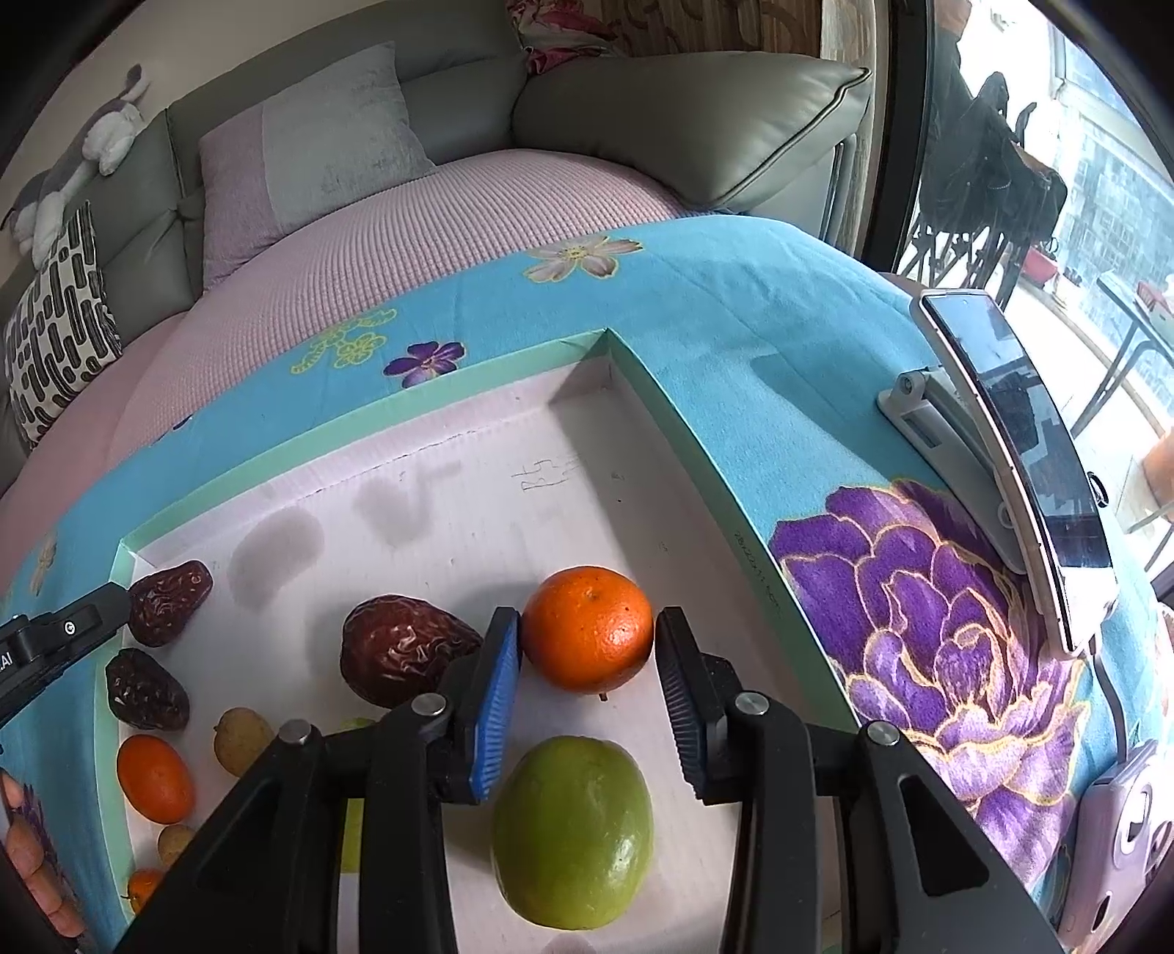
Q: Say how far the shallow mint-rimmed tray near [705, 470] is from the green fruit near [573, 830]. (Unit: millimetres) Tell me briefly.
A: Best guess: 109 mm.
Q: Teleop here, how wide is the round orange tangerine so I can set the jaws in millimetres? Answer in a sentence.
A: I'd put it at 34 mm.
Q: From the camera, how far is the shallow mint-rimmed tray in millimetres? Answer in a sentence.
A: I'd say 139 mm.
